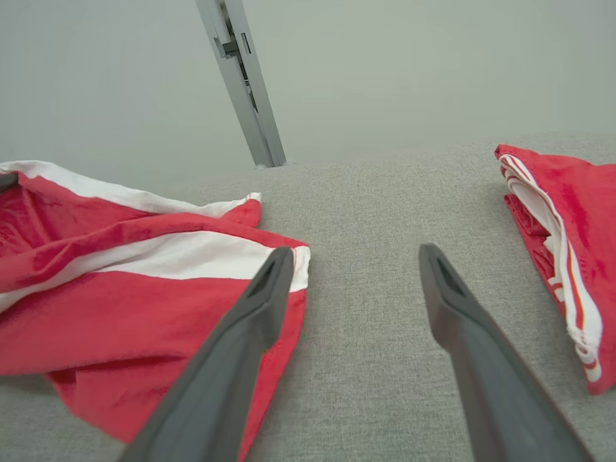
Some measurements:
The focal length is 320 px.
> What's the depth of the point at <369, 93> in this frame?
63.2 centimeters
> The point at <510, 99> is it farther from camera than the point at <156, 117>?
no
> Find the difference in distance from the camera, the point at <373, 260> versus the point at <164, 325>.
4.0 centimeters
